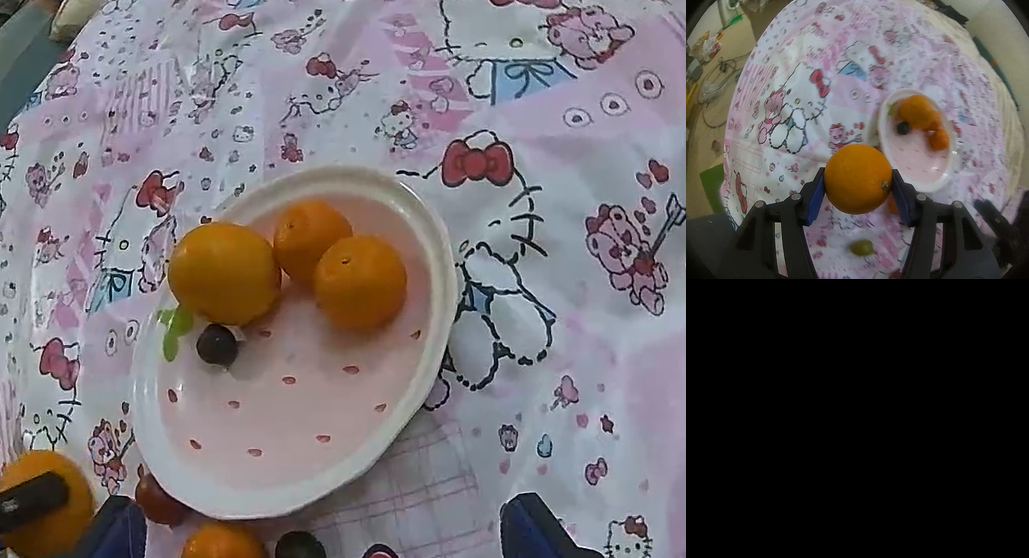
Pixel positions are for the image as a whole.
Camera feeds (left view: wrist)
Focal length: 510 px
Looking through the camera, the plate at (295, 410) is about twenty-five centimetres away.
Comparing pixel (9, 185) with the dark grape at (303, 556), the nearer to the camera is the dark grape at (303, 556).
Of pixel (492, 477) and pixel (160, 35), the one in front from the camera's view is pixel (492, 477).
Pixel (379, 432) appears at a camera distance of twenty centimetres.
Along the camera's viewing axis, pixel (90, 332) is thirty-five centimetres out.
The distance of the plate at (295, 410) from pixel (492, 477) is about eleven centimetres.
